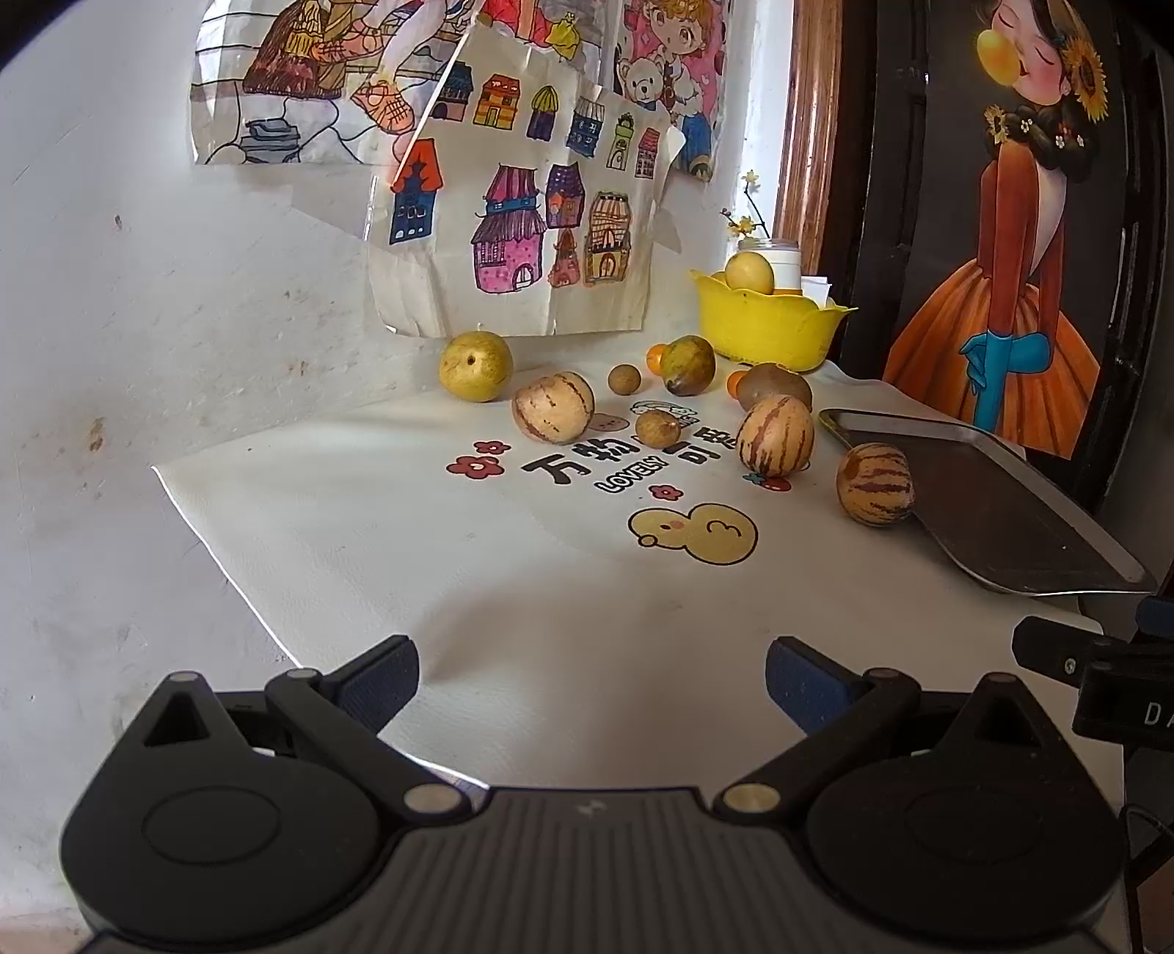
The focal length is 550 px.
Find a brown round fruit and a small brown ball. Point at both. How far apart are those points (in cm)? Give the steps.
Brown round fruit: at (874, 485), depth ≈ 27.3 cm
Small brown ball: at (658, 428), depth ≈ 34.4 cm
Difference across the image ≈ 12.0 cm
Depth difference = 34.4 - 27.3 = 7.1 cm
Total distance = √(difference across the image² + depth difference²) = √(12.0² + 7.1²) = 13.9 cm
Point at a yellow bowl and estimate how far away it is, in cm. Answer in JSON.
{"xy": [748, 326], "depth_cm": 58.6}
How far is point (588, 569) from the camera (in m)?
0.225
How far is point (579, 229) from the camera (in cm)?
47.0
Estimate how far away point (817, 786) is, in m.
0.062
